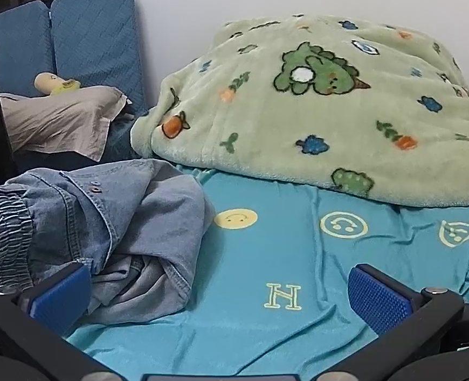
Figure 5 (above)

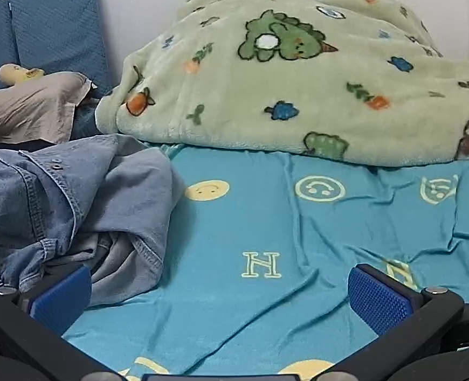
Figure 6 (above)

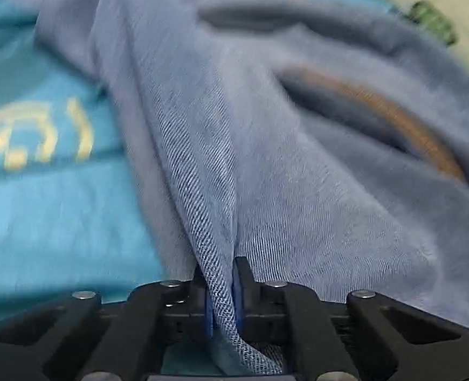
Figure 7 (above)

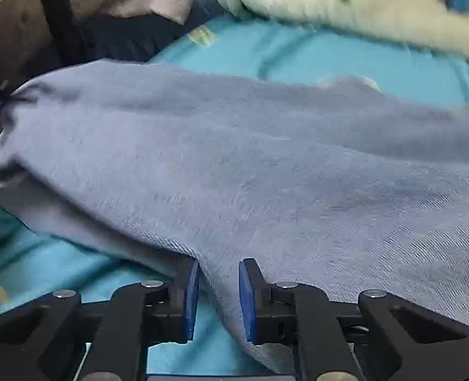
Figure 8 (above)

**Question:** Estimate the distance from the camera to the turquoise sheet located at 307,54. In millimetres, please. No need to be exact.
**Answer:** 461 mm

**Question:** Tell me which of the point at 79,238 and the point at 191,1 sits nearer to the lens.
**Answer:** The point at 79,238

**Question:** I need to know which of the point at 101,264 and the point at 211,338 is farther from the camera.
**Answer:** The point at 101,264

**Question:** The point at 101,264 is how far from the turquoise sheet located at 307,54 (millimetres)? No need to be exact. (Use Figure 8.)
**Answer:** 353 mm

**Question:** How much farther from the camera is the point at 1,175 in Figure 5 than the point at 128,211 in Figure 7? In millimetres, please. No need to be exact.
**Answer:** 666 mm

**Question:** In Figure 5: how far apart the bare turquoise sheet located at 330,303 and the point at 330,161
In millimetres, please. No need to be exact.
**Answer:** 317 mm

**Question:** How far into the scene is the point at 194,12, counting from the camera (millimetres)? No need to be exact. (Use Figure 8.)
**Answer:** 832 mm

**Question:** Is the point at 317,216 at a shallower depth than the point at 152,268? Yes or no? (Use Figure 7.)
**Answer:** Yes

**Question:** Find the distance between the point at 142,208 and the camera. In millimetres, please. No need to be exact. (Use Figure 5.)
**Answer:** 468 mm

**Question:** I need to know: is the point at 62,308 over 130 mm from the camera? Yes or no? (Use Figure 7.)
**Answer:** No

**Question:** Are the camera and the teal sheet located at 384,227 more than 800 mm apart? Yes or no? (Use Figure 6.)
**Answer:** No

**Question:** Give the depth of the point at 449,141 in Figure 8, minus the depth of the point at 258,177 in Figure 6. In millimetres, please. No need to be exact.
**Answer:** -377 mm

